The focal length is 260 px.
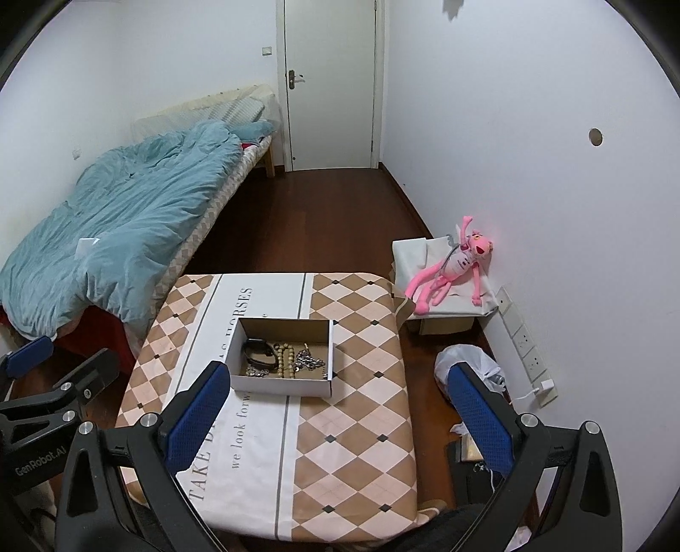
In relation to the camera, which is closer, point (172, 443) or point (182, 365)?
point (172, 443)

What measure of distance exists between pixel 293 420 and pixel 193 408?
368 millimetres

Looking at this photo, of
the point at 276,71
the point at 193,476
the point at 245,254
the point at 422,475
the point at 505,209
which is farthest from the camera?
the point at 276,71

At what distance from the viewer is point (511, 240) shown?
73.5cm

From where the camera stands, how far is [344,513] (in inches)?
11.08

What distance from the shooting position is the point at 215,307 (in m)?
0.571

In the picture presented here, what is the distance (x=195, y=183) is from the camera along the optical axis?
87.3 centimetres

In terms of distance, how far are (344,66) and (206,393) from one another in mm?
2570

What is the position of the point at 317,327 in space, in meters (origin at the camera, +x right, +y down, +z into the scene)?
(-0.036, 0.070, 0.475)

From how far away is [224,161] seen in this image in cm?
111.2

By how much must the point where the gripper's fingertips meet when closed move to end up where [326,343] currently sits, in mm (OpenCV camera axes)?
(-23, 70, 377)

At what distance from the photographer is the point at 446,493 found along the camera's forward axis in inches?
23.30

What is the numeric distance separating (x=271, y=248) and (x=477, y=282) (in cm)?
112.6

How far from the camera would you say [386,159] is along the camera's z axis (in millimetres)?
2226

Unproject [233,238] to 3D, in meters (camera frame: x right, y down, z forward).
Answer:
(-0.678, -0.327, 1.587)

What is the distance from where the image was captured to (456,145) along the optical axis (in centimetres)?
99.0

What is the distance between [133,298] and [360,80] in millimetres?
2400

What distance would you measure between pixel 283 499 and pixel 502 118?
118.1 cm

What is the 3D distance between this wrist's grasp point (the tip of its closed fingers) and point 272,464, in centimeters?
33.5

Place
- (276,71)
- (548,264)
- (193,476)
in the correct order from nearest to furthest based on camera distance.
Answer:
(193,476) < (548,264) < (276,71)

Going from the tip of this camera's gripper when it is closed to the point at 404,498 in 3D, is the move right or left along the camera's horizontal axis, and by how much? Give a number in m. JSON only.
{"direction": "right", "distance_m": 0.101}

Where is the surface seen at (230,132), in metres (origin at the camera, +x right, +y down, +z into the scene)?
(-0.780, -1.141, 1.546)

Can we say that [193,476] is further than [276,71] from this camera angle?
No

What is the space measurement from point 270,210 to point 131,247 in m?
1.401

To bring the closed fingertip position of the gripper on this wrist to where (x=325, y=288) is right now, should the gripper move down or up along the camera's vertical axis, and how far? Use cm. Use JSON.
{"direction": "up", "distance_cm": 3.7}

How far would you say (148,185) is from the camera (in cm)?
95.8

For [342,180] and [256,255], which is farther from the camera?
[342,180]
